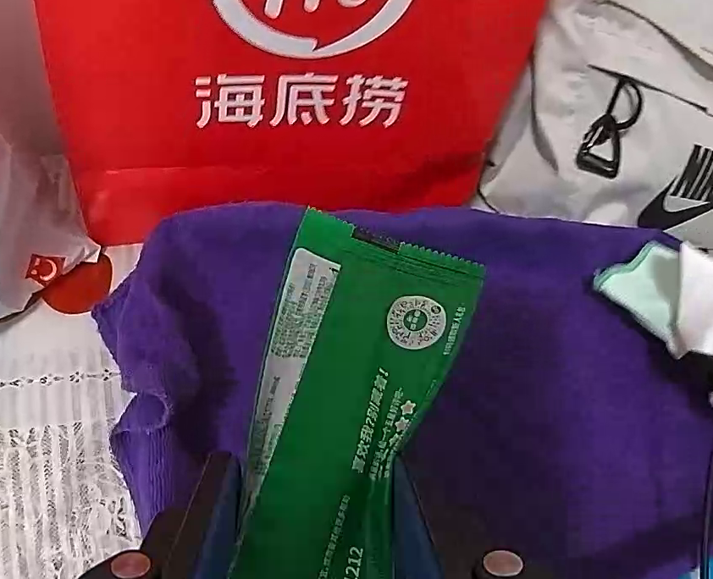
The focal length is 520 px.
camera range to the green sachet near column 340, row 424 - 0.123 meters
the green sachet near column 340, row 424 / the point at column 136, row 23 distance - 0.172 meters
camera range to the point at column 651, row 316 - 0.262 meters
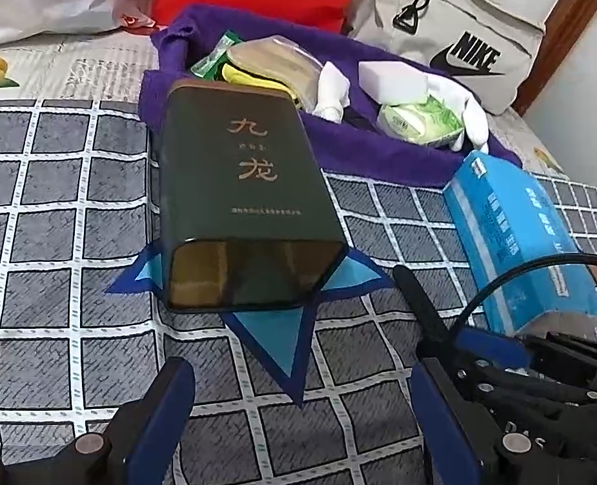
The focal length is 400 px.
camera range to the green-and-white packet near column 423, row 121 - 0.345 meters
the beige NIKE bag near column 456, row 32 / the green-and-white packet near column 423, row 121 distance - 0.212 meters
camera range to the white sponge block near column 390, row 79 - 0.345 meters
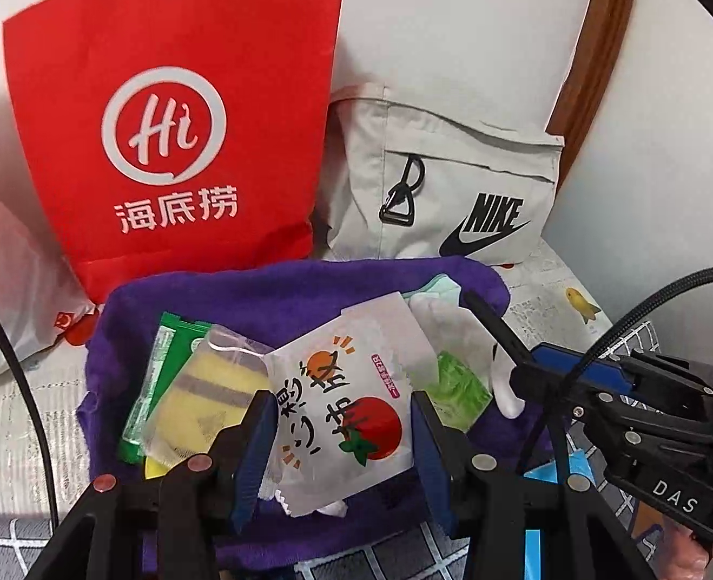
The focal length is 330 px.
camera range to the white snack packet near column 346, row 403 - 0.113 meters
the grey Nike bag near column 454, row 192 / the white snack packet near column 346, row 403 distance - 0.247 meters
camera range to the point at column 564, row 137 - 0.494 meters
